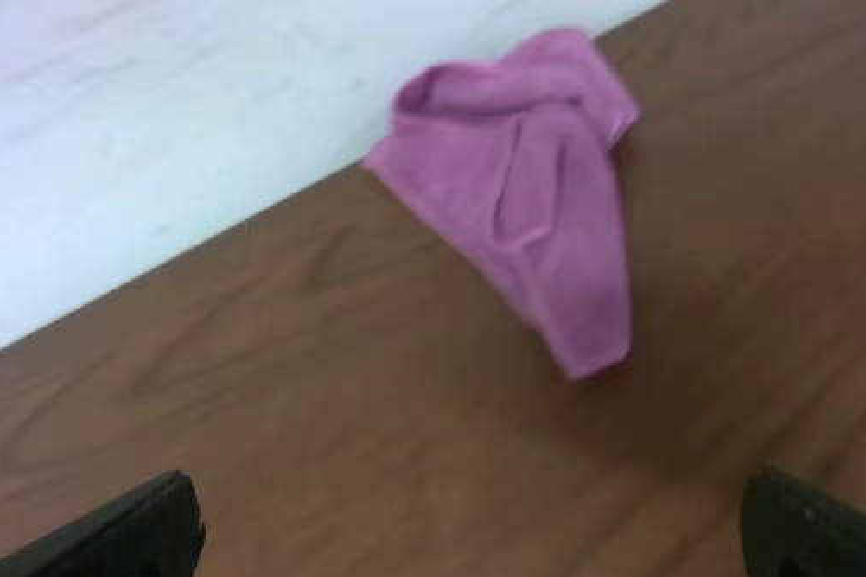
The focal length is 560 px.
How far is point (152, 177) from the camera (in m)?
0.395
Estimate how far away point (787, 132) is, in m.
0.319
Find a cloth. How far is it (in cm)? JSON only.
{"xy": [491, 161], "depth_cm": 34.3}
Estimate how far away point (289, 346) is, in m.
0.346
